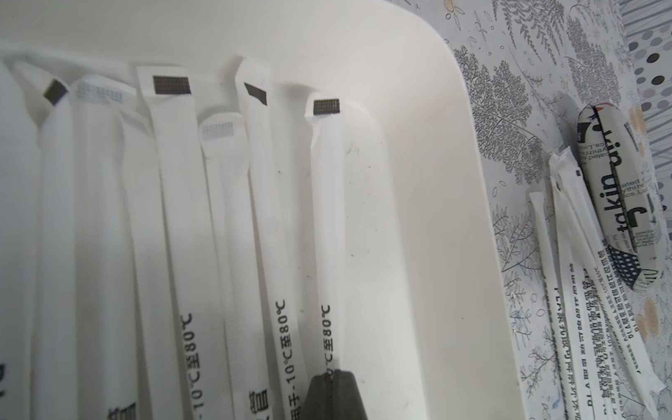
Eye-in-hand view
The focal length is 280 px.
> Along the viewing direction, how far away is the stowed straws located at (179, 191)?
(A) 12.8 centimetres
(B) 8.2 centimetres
(B) 8.2 centimetres
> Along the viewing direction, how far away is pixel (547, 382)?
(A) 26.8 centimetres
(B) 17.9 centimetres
(B) 17.9 centimetres
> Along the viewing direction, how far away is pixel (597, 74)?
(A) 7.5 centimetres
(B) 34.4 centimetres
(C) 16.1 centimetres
(B) 34.4 centimetres
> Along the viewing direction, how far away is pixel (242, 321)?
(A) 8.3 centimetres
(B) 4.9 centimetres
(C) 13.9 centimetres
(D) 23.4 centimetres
(A) 8.3 centimetres
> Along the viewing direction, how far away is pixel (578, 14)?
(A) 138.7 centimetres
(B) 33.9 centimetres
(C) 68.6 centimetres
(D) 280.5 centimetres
(B) 33.9 centimetres
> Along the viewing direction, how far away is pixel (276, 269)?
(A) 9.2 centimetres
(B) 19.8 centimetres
(A) 9.2 centimetres
